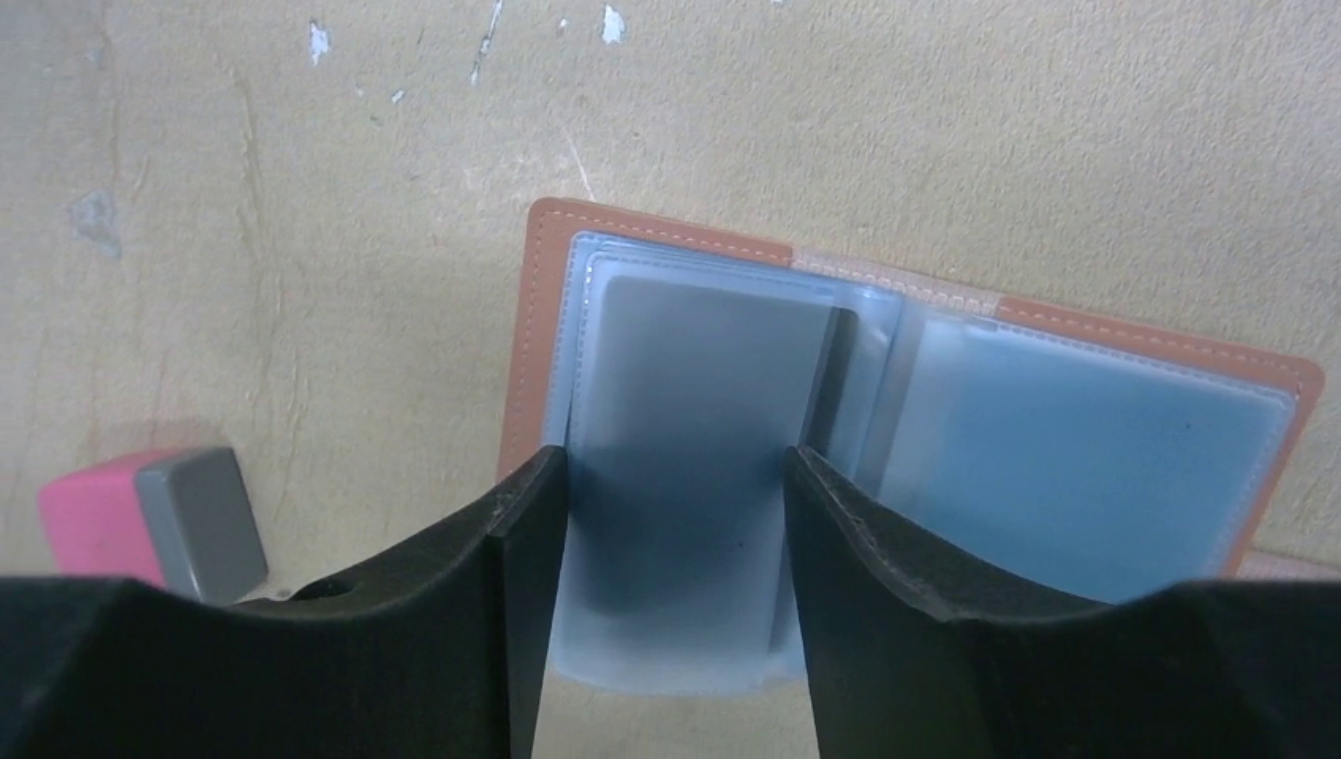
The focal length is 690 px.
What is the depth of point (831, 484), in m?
0.12
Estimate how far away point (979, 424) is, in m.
0.14
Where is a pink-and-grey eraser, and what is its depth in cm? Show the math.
Location: (146, 517)
Opposite edges: (57, 561), (250, 510)
Apparent size = sqrt((250 - 57)^2 + (561 - 510)^2) = 200 px
Physical size: about 5.4 cm
Depth = focal length * physical size / apparent size = 690 * 5.4 / 200 = 18.6 cm
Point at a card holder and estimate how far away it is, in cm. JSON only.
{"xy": [1077, 454], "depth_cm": 14.0}
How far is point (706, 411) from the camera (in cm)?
14.8
